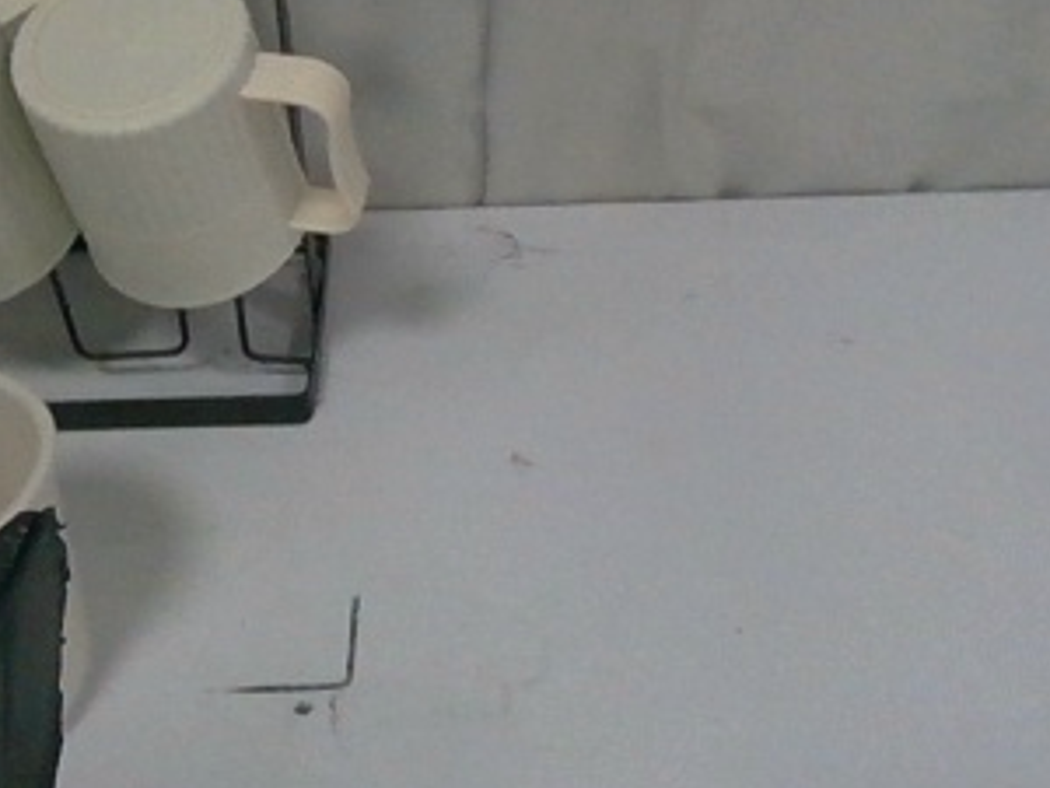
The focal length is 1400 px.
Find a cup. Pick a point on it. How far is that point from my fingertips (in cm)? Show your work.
Where the fingertips would meet: pixel (573, 519), depth: about 10.0 cm
Cup: pixel (155, 99), depth: about 41.3 cm
Forward = object depth - fingertip depth = 41.3 - 10.0 = 31.3 cm
Right of the fingertips: about -9.9 cm
Down from the fingertips: about -5.4 cm
Straight-line distance = sqrt(forward^2 + right^2 + down^2) = sqrt(31.3^2 + (-9.9)^2 + (-5.4)^2) = 33.3 cm
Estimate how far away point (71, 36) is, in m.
0.43
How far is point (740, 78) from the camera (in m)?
0.60
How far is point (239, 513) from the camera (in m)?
0.48
